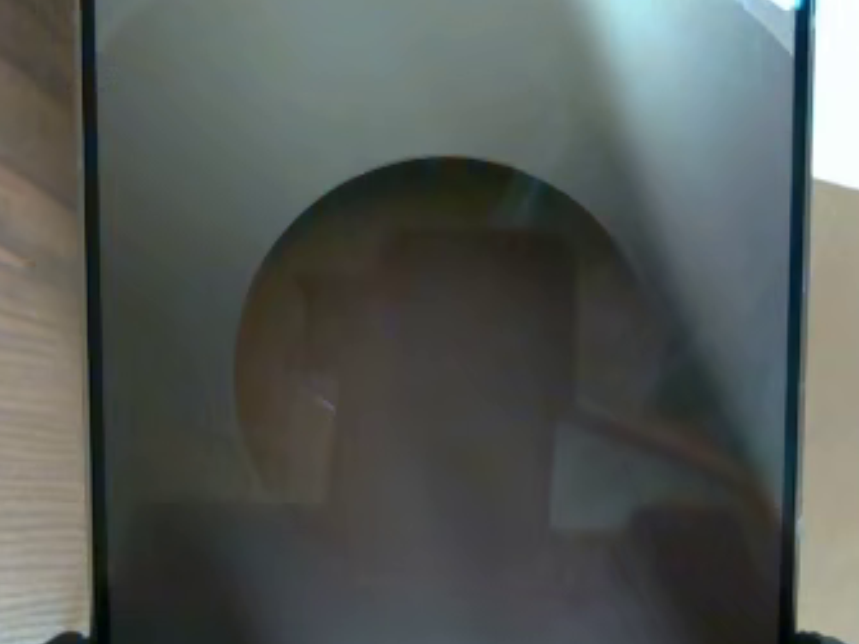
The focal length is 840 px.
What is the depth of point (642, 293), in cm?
8.9
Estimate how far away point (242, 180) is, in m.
0.08
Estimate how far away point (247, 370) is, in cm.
8.8
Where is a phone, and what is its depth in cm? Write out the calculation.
Location: (450, 132)
Endpoints: (91, 389), (798, 389)
Apparent size = 798 - 91 = 707 px
Physical size ≈ 7.6 cm
Depth = focal length * physical size / apparent size = 840 * 7.6 / 707 = 9.0 cm
